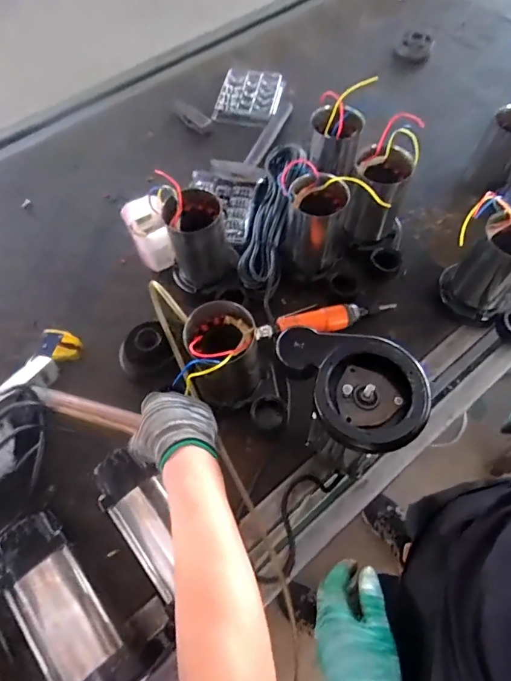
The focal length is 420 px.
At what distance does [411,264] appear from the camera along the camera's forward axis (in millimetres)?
762

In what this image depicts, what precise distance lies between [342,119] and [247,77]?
424 mm

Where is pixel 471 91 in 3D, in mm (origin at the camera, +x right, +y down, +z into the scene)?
(567, -654, 1103)

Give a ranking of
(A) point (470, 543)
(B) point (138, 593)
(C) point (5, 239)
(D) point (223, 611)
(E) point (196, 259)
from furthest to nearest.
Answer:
(C) point (5, 239)
(E) point (196, 259)
(B) point (138, 593)
(A) point (470, 543)
(D) point (223, 611)

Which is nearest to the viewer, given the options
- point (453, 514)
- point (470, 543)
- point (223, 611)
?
point (223, 611)

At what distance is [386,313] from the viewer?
716mm

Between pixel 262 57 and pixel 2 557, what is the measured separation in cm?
123.2

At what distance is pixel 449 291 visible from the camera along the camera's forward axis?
708mm

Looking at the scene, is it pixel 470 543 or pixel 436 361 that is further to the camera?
pixel 436 361

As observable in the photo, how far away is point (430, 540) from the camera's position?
1.574 ft

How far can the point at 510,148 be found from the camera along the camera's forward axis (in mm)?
766

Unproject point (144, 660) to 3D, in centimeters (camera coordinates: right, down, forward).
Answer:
(-12.2, 35.3, 46.4)

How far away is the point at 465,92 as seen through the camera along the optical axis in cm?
109.9

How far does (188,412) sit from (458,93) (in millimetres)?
1138

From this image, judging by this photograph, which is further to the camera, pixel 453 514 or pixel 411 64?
pixel 411 64

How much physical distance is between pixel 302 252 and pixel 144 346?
31.1 centimetres

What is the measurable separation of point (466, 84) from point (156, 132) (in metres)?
0.806

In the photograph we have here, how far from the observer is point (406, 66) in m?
1.051

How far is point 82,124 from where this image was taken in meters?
0.899

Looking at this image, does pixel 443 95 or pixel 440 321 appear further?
pixel 443 95

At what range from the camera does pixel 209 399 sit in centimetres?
64.1

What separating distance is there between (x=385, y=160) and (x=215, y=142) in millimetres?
418

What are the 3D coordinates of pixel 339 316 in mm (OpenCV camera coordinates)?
(140, -41, 698)
